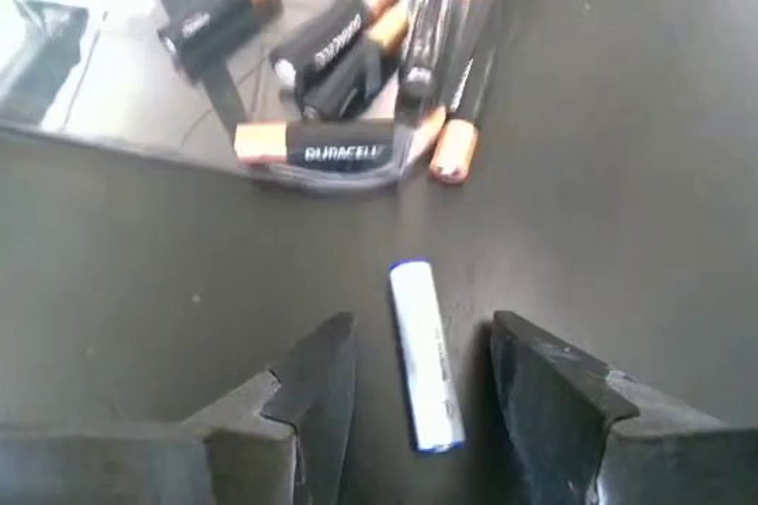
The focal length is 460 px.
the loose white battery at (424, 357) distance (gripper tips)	0.9cm
